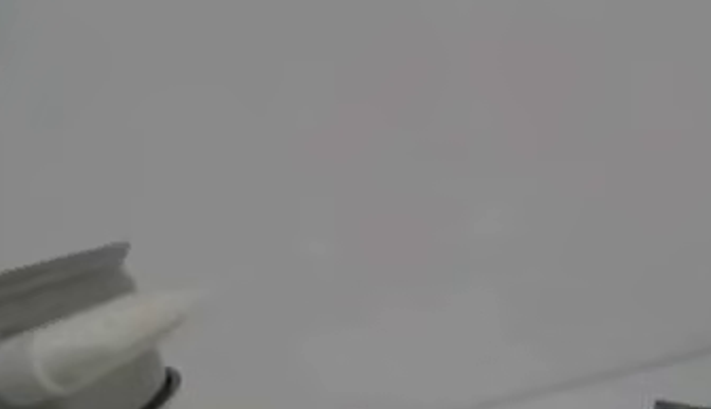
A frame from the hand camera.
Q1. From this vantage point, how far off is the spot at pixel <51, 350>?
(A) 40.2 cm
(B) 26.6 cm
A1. B

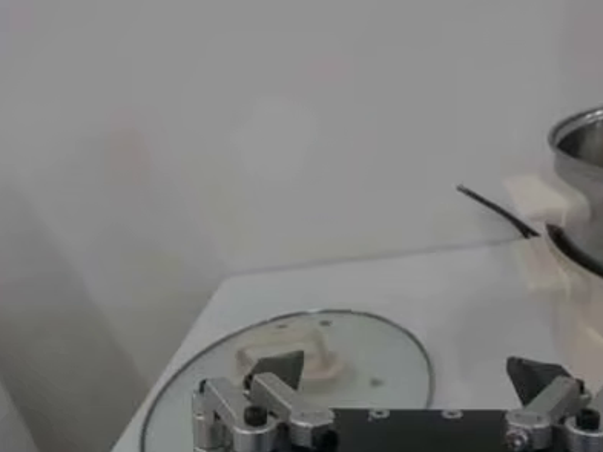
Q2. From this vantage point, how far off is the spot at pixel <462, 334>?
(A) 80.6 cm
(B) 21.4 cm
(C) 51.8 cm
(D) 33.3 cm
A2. C

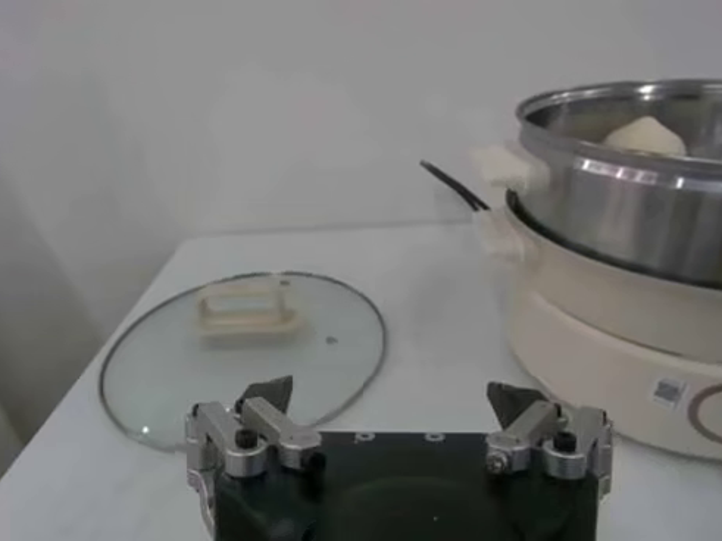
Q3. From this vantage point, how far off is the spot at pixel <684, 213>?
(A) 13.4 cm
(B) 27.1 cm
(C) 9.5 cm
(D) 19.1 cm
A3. B

